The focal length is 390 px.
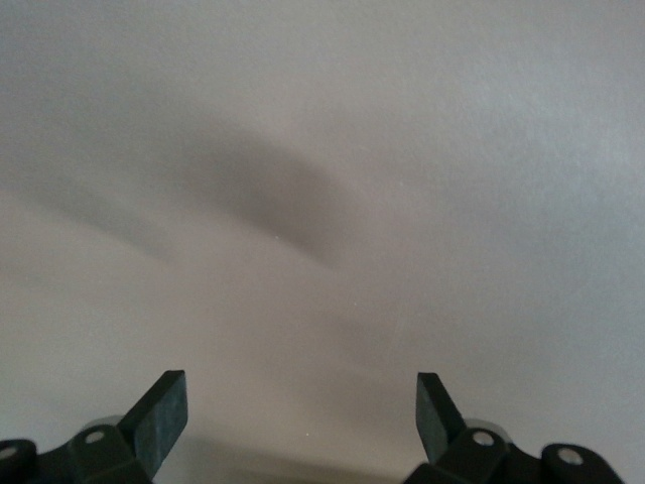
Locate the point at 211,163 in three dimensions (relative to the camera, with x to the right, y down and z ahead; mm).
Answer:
(-60, -43, 203)

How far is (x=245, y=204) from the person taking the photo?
0.21 m

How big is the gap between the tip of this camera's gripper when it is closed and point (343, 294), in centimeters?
8.2

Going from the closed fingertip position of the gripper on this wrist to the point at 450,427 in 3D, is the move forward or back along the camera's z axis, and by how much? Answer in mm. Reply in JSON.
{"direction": "back", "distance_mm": 49}

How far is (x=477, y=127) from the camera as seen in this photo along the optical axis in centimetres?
18.8

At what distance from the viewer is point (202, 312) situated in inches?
9.77

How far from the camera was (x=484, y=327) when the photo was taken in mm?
241

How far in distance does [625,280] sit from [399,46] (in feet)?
0.59

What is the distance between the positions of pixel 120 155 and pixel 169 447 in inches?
5.77

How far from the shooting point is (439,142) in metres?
0.19

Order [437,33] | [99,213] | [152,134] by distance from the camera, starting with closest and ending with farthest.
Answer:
[437,33] → [152,134] → [99,213]

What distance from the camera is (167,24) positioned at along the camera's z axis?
175 millimetres

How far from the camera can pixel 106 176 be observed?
8.26 inches

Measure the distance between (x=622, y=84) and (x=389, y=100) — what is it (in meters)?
0.10

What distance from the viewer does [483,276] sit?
0.23 metres

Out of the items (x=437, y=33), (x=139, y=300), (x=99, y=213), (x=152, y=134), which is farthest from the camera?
(x=139, y=300)

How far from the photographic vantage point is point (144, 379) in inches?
10.97

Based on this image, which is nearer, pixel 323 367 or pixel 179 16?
pixel 179 16

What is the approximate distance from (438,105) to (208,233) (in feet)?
0.46

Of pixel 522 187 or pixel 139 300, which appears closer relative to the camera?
pixel 522 187

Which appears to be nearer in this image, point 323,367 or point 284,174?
point 284,174

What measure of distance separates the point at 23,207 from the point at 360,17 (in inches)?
8.24

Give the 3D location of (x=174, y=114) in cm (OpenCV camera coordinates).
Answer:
(-7.5, -6.5, 19.3)

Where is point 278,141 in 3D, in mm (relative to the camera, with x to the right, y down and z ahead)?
(-24, -53, 196)

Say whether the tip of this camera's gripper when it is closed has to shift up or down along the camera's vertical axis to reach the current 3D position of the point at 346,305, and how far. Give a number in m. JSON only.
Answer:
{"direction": "up", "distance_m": 0.026}

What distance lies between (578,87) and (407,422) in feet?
0.77

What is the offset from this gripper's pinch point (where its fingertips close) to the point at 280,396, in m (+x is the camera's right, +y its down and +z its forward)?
(-0.022, 0.045, 0.115)
